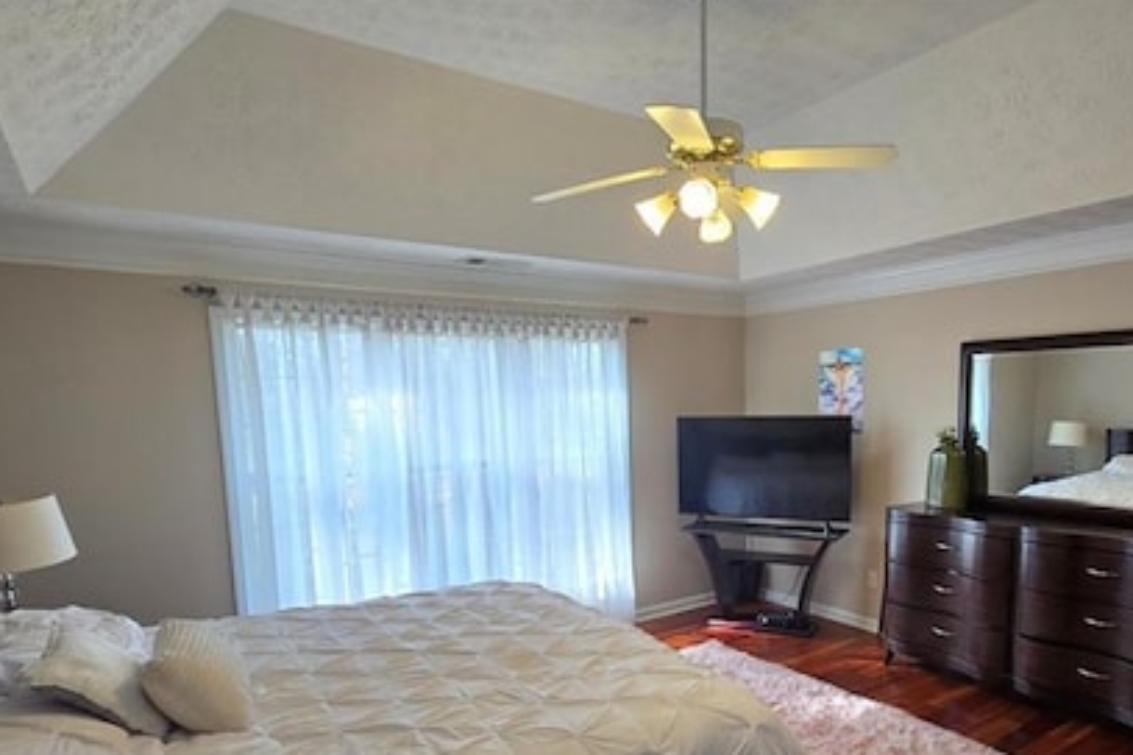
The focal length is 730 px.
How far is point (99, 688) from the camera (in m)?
1.801
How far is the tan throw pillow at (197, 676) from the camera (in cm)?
187.8
